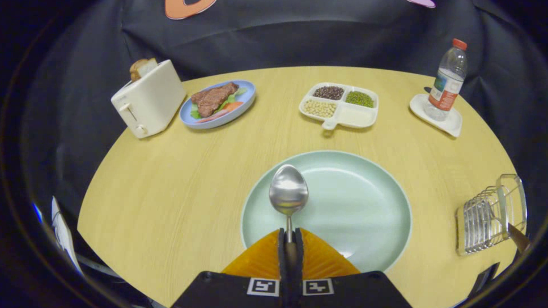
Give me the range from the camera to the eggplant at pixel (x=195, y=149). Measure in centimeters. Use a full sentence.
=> I can't spot any eggplant.
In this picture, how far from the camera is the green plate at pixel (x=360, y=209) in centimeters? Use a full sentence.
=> The green plate at pixel (x=360, y=209) appears at a camera distance of 20.1cm.
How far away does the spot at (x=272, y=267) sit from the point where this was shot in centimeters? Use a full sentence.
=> The camera is separated from the spot at (x=272, y=267) by 8.5cm.
